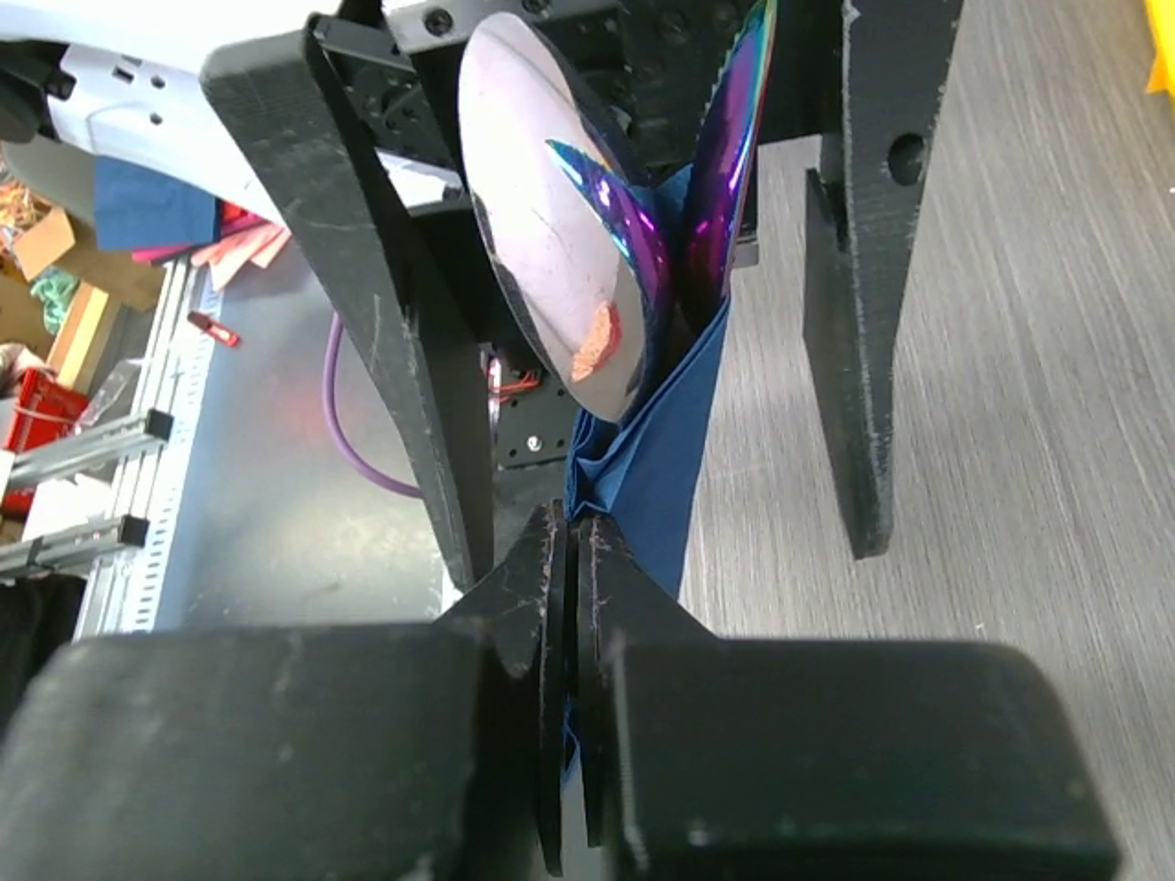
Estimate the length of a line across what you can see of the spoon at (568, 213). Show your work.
Real size ≈ 2.4 cm
Endpoints: (486, 241), (632, 192)
Size in pixels = √((632 − 486)² + (241 − 192)²) = 154 px
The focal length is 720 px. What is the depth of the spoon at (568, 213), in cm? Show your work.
Distance = focal length × real size ÷ size in pixels = 720 × 2.4 ÷ 154 = 11.2 cm
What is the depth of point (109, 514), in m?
0.76
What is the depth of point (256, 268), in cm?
79.3
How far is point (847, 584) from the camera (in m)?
0.40
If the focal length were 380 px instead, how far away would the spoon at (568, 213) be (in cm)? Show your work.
Distance = focal length × real size ÷ size in pixels = 380 × 2.4 ÷ 154 = 5.9 cm
